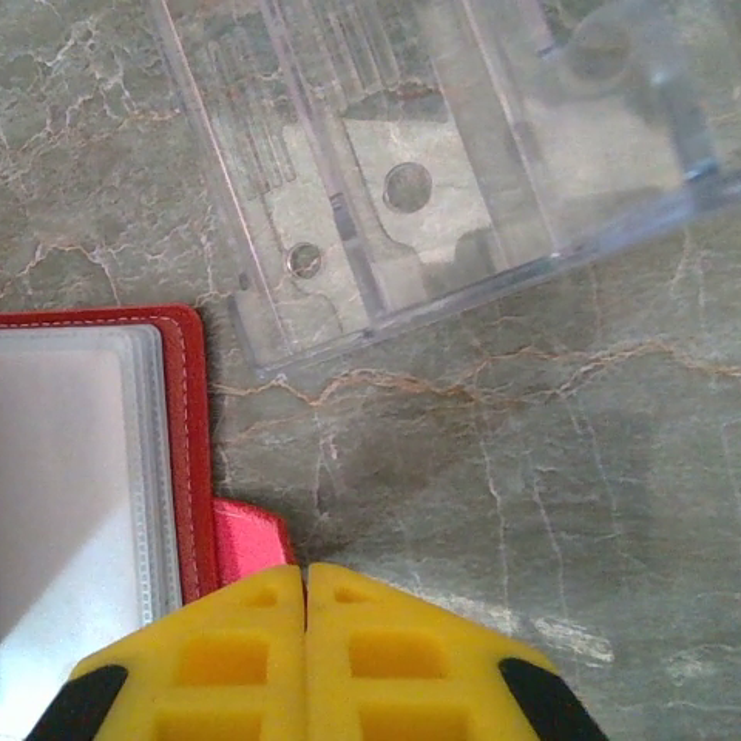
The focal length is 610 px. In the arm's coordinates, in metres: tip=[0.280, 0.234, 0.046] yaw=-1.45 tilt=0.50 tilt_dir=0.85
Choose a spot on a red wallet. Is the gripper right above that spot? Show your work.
Red wallet: at (226, 539)
Going straight down, the gripper lands at: (358, 529)
Offset right in the picture ~ -0.027 m
Offset up in the picture ~ -0.004 m
Picture right, in the arm's axes = (cos(yaw), sin(yaw)) = (cos(-1.45), sin(-1.45)) = (0.121, -0.993)
Picture up, in the arm's axes = (-sin(yaw), cos(yaw)) = (0.993, 0.121)
Move = offset right * picture right + offset up * picture up = -0.027 * (0.121, -0.993) + (-0.004) * (0.993, 0.121) = (-0.007, 0.026) m
Target = tip + move = (0.280, 0.234) + (-0.007, 0.026) = (0.273, 0.260) m
Distance to move = sqrt((-0.007)**2 + 0.026**2) = 0.027 m
Lined up (within 0.02 m)? 0.027 >= 0.02, so no
